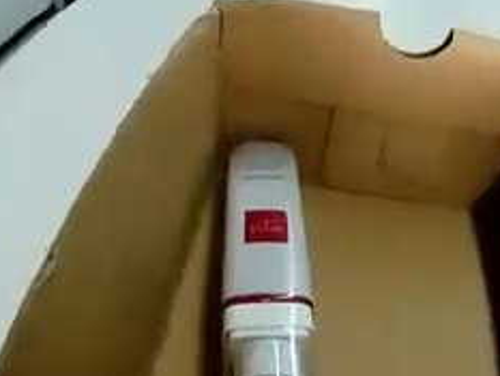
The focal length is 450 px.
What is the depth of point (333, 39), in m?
0.165
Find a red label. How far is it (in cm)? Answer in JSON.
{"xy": [265, 224], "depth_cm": 15.4}
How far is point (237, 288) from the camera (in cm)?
13.6
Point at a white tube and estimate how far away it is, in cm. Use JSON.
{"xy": [269, 310], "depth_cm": 13.1}
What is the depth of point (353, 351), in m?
0.158
